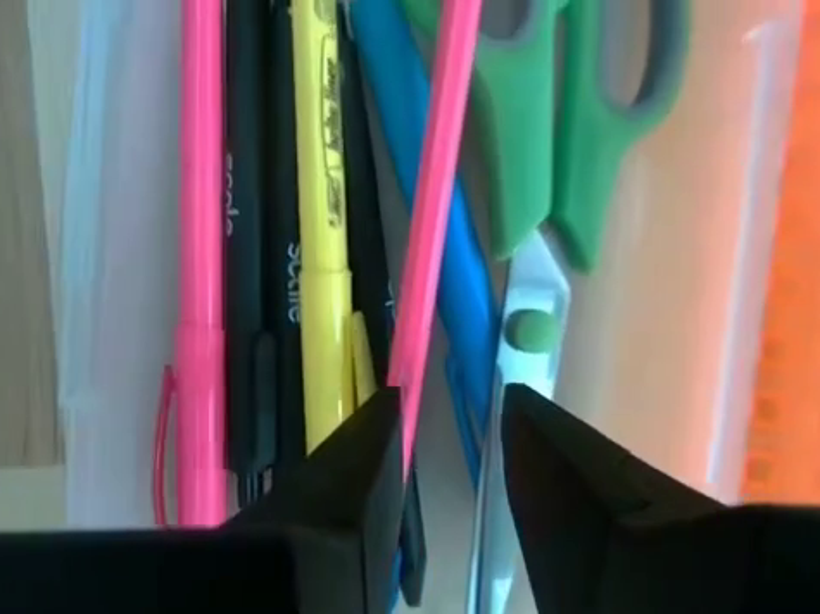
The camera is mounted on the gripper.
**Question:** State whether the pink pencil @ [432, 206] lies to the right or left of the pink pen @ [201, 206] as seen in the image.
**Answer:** right

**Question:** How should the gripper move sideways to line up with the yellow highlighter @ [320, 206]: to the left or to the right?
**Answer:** left

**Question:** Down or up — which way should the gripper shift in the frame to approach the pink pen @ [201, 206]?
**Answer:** up

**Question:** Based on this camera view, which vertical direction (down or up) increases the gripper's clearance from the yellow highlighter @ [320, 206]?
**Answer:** down

